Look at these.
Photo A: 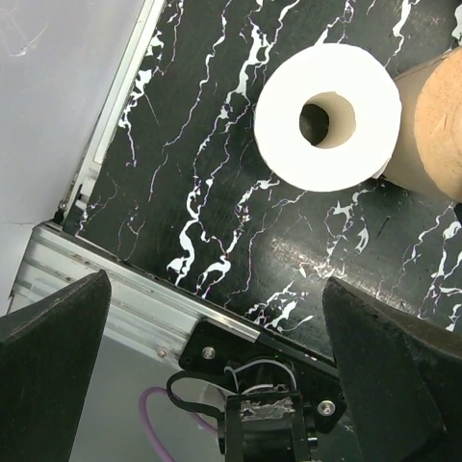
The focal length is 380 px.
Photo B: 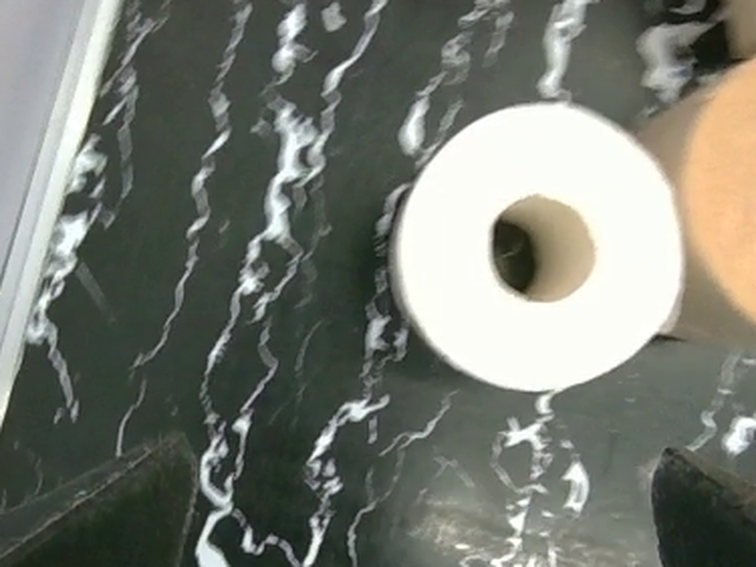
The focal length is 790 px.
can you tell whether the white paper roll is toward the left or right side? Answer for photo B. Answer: Right.
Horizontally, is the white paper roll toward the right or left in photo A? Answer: Right.
